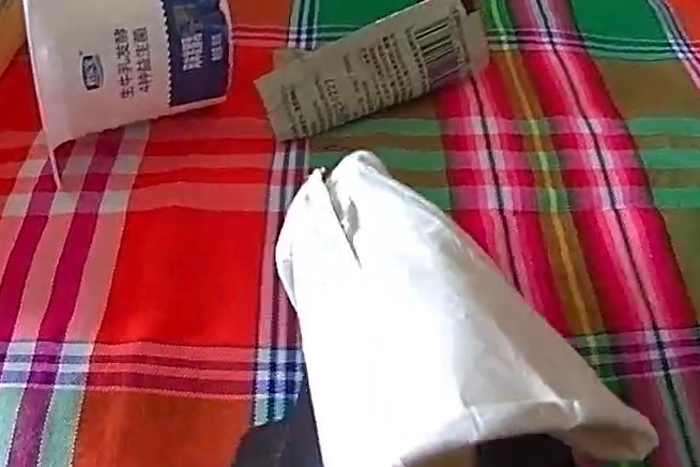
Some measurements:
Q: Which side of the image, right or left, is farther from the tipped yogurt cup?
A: right
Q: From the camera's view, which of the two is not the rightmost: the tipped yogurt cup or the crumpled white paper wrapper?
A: the tipped yogurt cup
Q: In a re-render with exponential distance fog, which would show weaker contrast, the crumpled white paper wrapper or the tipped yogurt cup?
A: the tipped yogurt cup
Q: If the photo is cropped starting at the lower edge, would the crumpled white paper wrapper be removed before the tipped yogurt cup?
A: yes
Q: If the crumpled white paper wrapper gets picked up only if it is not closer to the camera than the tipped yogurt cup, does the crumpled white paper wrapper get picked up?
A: no
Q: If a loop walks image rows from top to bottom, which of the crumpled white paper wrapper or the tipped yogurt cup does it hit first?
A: the tipped yogurt cup
